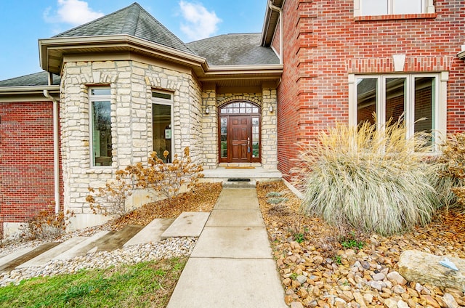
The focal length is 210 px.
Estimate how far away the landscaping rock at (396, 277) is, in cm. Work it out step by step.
Endpoints: (387, 274), (406, 282)
Physical size ≈ 18.6 cm
Size in the image = √((406 − 387)² + (282 − 274)²) = 21 px
Distance from the camera = focal length × physical size ÷ size in the image = 210 × 18.6 ÷ 21 = 186.0 cm
